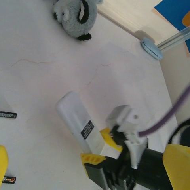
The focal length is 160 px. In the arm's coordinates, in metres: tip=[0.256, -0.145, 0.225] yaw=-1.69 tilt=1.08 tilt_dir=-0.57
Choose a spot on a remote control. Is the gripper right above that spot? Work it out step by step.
Remote control: at (74, 118)
Going straight down, the gripper lands at: (1, 165)
Error right in the picture ≈ 0.082 m
Error up in the picture ≈ 0.071 m
Picture right, in the arm's axes = (cos(yaw), sin(yaw)) = (cos(-1.69), sin(-1.69)) = (-0.119, -0.993)
Picture up, in the arm's axes = (-sin(yaw), cos(yaw)) = (0.993, -0.119)
Move = error right · picture right + error up · picture up = 0.082 · (-0.119, -0.993) + 0.071 · (0.993, -0.119) = (0.061, -0.090) m
New position = tip + move = (0.256, -0.145) + (0.061, -0.090) = (0.317, -0.235) m
Distance to move = √(0.061² + (-0.090)²) = 0.109 m
Lined up (within 0.02 m)? 0.109 ≥ 0.02, so no
